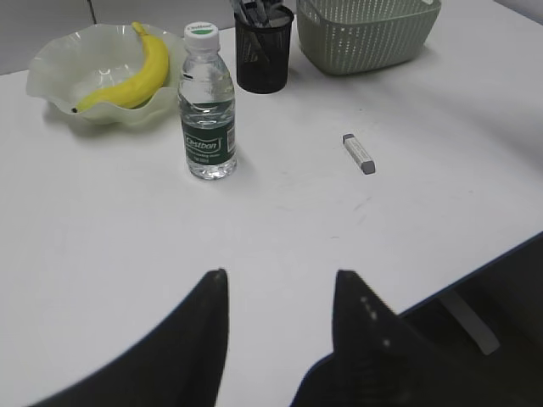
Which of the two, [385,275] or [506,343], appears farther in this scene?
[506,343]

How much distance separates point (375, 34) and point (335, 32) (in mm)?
58

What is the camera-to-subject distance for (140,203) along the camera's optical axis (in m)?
0.458

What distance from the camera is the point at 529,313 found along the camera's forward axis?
108.9 cm

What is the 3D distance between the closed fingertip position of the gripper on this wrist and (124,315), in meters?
0.292

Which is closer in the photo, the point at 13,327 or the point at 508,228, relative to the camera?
the point at 13,327

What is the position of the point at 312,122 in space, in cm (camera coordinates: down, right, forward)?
(-9.0, 5.6, 57.1)

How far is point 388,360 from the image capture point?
75 mm

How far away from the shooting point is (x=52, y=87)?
550 mm

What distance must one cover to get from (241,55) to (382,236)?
32.1 centimetres

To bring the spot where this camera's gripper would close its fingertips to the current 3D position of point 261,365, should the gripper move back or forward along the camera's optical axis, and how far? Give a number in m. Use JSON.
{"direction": "forward", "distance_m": 0.224}

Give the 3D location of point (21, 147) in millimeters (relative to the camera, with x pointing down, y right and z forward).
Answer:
(-50, -303, 510)

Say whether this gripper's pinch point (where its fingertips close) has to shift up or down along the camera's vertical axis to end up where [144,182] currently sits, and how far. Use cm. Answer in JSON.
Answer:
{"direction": "up", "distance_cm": 3.8}

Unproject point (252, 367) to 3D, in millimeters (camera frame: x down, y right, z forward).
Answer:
(147, -16, 343)

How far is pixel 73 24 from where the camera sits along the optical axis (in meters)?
0.620

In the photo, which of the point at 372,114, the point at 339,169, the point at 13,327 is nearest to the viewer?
the point at 13,327

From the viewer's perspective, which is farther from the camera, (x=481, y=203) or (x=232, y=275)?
(x=481, y=203)

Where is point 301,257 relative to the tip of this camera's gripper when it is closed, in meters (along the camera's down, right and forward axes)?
(0.038, 0.028, 0.299)

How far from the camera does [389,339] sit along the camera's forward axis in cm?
8.1

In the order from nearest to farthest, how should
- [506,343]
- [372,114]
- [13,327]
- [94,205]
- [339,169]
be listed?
[13,327] < [94,205] < [339,169] < [372,114] < [506,343]

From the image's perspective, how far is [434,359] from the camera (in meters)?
0.076

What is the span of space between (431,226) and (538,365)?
86.4cm

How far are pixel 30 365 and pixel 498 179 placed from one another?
523 mm

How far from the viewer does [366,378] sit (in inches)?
3.36

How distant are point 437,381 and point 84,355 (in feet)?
1.133

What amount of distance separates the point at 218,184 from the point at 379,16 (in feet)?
1.565

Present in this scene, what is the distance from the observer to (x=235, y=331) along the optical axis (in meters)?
0.363
